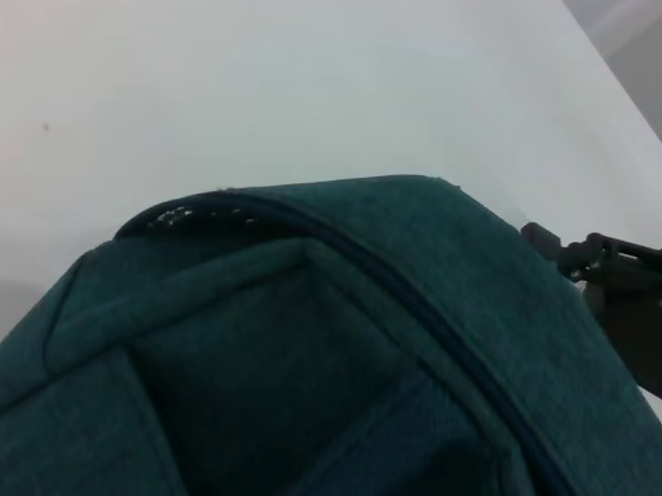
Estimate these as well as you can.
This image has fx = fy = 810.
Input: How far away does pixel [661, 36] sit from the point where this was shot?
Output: That's 143.2 cm.
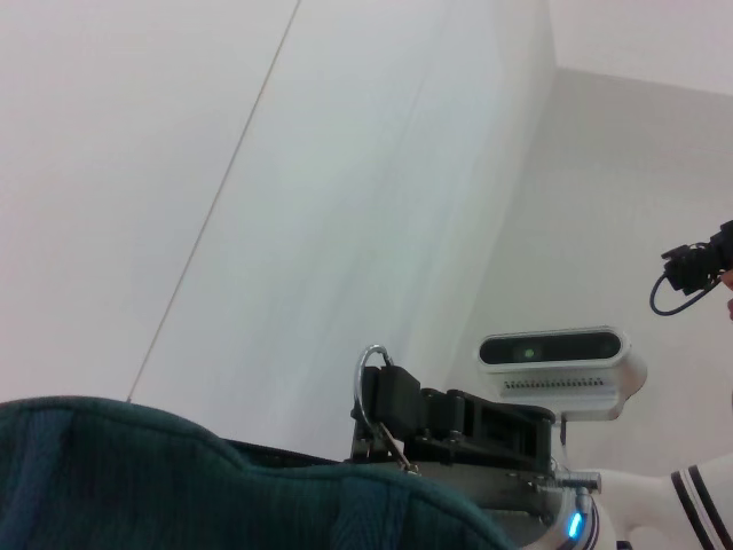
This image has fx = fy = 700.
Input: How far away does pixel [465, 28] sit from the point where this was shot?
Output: That's 105.9 cm.
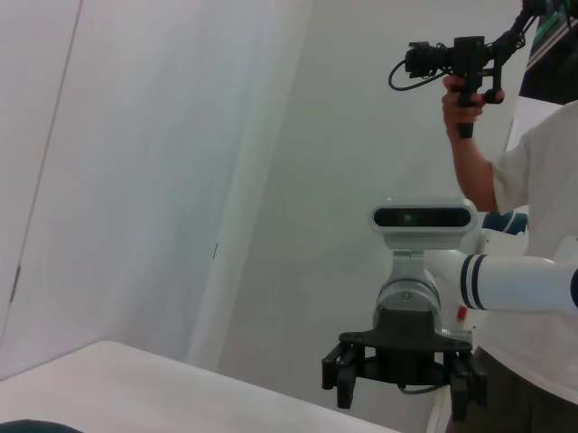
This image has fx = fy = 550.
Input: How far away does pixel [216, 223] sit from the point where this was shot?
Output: That's 126.1 cm.
